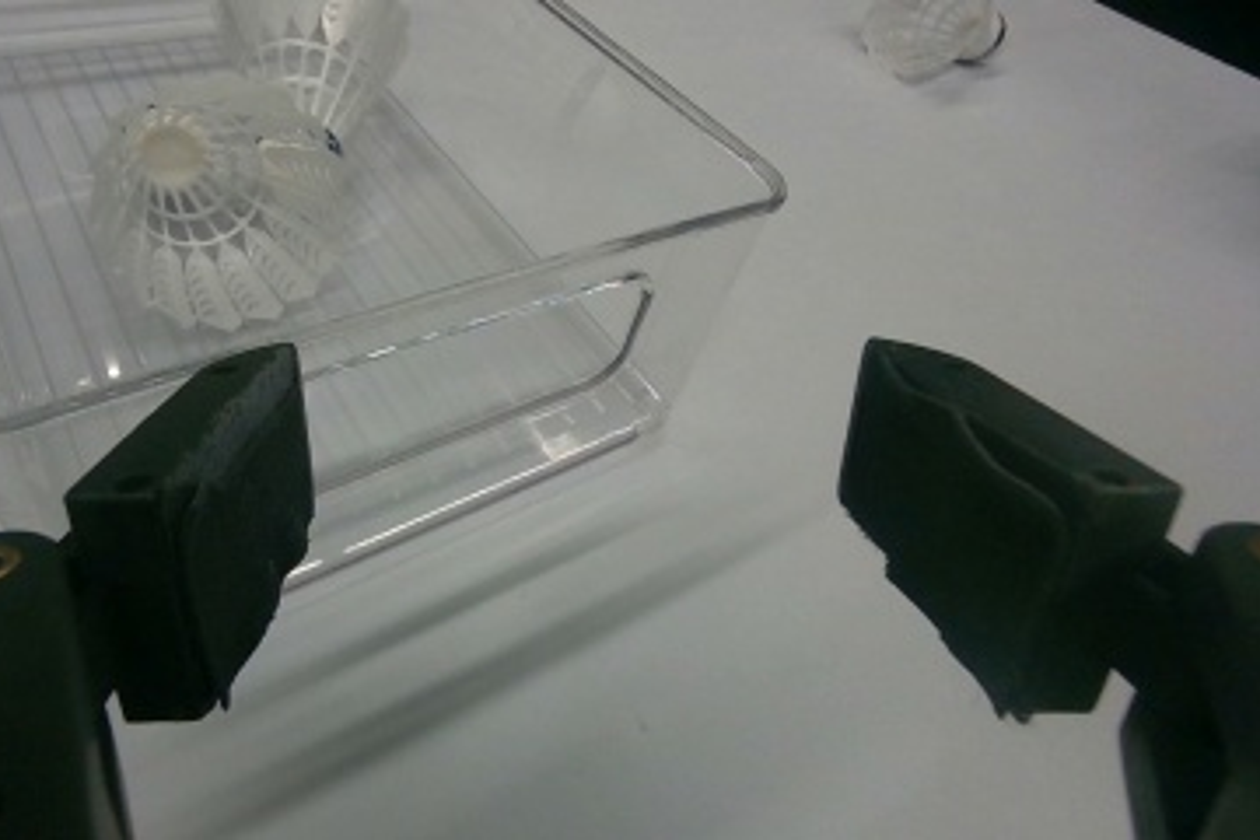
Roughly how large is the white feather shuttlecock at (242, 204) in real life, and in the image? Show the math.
Actual size ≈ 7.3 cm
Opposite edges: (92, 195), (340, 211)
Apparent size = √((340 − 92)² + (211 − 195)²) = 249 px
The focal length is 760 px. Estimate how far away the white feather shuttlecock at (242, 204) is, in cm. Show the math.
Depth = focal length × actual size / apparent size = 760 × 7.3 / 249 = 22.3 cm
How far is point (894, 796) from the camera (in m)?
0.16
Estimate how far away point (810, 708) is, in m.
0.17
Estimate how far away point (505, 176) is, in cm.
28.2
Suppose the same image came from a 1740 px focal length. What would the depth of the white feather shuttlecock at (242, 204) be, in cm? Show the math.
Depth = focal length × actual size / apparent size = 1740 × 7.3 / 249 = 51.0 cm
